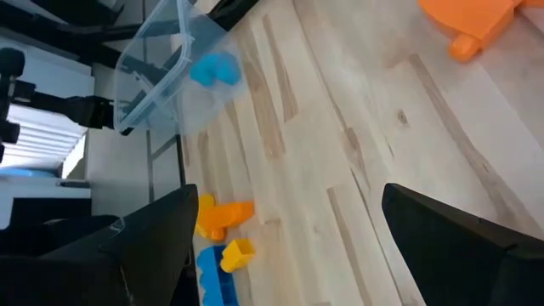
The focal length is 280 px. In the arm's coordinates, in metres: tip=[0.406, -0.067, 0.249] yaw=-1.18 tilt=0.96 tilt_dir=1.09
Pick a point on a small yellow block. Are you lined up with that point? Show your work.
Small yellow block: pixel (239, 253)
Where the gripper would land if lowered straight down: (444, 224)
Offset right in the picture ≈ -0.277 m
Offset up in the picture ≈ -0.034 m
Picture right, in the arm's axes = (cos(yaw), sin(yaw)) = (cos(-1.18), sin(-1.18)) = (0.381, -0.925)
Picture up, in the arm's axes = (-sin(yaw), cos(yaw)) = (0.925, 0.381)
Move = offset right × picture right + offset up × picture up = -0.277 × (0.381, -0.925) + (-0.034) × (0.925, 0.381) = (-0.137, 0.243) m
Target = tip + move = (0.406, -0.067) + (-0.137, 0.243) = (0.269, 0.176) m
Length of the move = √((-0.137)² + 0.243²) = 0.279 m
Lined up (within 0.02 m)? 0.279 ≥ 0.02, so no
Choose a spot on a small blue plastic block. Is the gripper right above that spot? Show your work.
Small blue plastic block: pixel (216, 281)
Where the gripper would land if lowered straight down: (444, 224)
Offset right in the picture ≈ -0.331 m
Offset up in the picture ≈ -0.079 m
Picture right, in the arm's axes = (cos(yaw), sin(yaw)) = (cos(-1.18), sin(-1.18)) = (0.381, -0.925)
Picture up, in the arm's axes = (-sin(yaw), cos(yaw)) = (0.925, 0.381)
Move = offset right × picture right + offset up × picture up = -0.331 × (0.381, -0.925) + (-0.079) × (0.925, 0.381) = (-0.199, 0.276) m
Target = tip + move = (0.406, -0.067) + (-0.199, 0.276) = (0.207, 0.209) m
Length of the move = √((-0.199)² + 0.276²) = 0.340 m
Lined up (within 0.02 m)? 0.340 ≥ 0.02, so no
